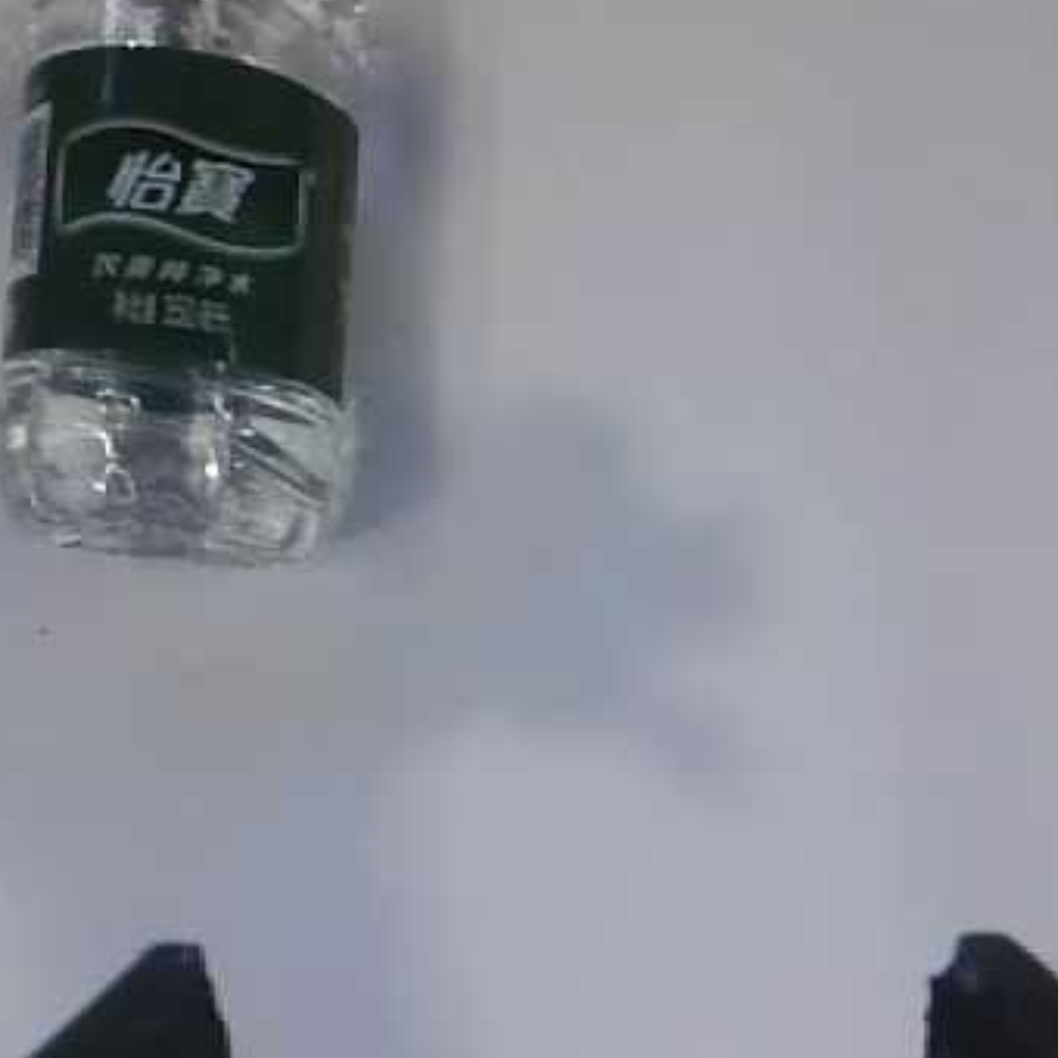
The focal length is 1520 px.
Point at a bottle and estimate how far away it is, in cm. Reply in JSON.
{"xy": [175, 424], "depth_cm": 26.7}
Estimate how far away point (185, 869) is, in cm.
31.4
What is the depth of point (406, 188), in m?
0.324
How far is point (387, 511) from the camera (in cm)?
31.9
